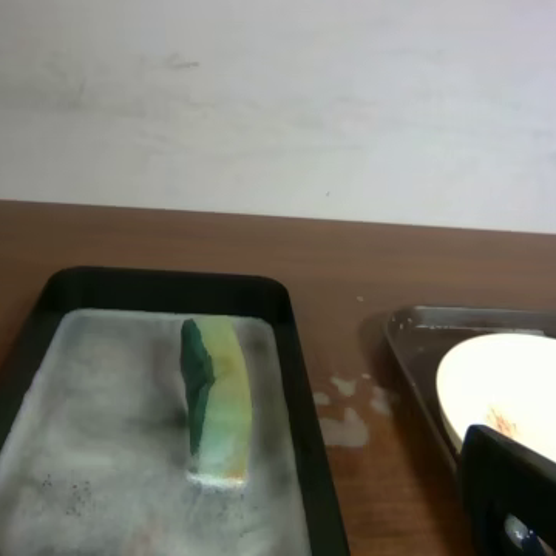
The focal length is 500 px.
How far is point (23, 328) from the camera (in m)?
0.340
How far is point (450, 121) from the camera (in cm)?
56.4
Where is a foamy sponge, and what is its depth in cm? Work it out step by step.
Location: (212, 362)
Endpoints: (208, 317), (226, 483)
Span in pixels = √((226 − 208)² + (483 − 317)²) = 167 px
True span ≈ 10.1 cm
Depth = focal length × true span ÷ span in pixels = 500 × 10.1 ÷ 167 = 30.2 cm
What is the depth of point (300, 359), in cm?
35.0
